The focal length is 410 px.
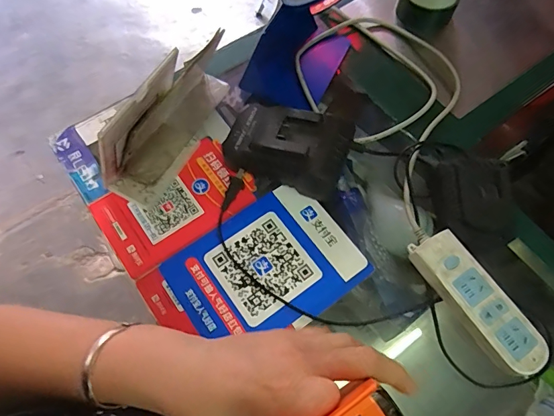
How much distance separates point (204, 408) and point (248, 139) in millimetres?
337

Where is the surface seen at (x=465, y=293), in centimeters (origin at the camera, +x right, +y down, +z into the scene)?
(20.4, 9.3, 44.4)

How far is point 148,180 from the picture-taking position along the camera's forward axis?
0.501 metres

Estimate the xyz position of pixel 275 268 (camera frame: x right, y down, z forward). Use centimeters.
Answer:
(-0.1, 7.1, 48.6)

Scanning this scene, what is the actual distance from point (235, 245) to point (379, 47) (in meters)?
0.416

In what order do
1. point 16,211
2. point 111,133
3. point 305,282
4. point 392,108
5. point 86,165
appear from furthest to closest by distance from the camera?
point 16,211, point 392,108, point 86,165, point 305,282, point 111,133

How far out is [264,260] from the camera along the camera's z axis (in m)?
0.490

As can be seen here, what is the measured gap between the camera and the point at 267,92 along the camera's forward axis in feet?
2.012

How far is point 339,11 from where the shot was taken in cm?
66.5

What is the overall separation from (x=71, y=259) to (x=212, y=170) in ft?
3.740

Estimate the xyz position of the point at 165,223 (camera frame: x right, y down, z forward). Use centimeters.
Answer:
(-13.7, 1.9, 50.6)

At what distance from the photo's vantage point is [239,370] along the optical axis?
0.779ft

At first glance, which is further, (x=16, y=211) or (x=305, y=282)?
(x=16, y=211)

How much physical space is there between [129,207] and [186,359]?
0.311 metres

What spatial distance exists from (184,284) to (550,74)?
0.654 meters

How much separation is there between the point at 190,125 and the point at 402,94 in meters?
0.369

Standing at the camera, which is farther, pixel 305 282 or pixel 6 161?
pixel 6 161

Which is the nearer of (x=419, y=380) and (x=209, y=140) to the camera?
(x=209, y=140)

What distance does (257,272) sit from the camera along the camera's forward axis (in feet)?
1.587

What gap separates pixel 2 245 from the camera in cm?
143.5

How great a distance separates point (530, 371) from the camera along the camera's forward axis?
0.418m

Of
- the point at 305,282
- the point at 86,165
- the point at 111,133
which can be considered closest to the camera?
the point at 111,133

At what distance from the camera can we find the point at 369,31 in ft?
2.147
